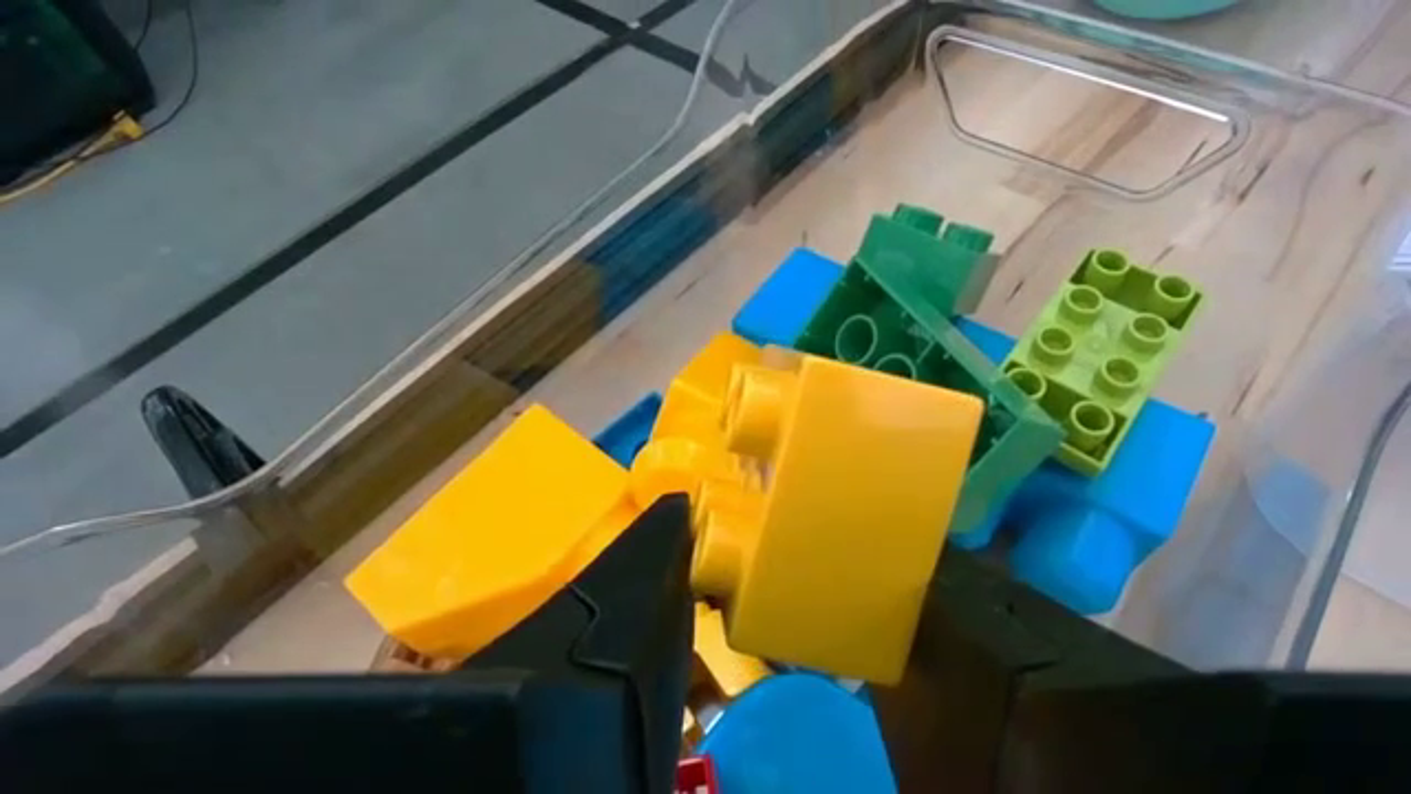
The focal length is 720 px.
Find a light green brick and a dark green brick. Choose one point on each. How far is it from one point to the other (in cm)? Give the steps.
Light green brick: at (1114, 331), depth ≈ 17.7 cm
Dark green brick: at (905, 309), depth ≈ 17.0 cm
Difference in the image plane ≈ 5.5 cm
Depth difference = 17.7 - 17.0 = 0.7 cm
Straight-line distance = √(difference in the image plane² + depth difference²) = √(5.5² + 0.7²) = 5.5 cm
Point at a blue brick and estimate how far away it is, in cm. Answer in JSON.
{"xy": [1103, 497], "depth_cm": 17.7}
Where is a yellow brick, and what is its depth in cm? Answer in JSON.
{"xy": [838, 508], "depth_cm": 7.7}
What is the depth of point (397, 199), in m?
1.741
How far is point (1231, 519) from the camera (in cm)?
20.4
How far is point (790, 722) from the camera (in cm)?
15.2
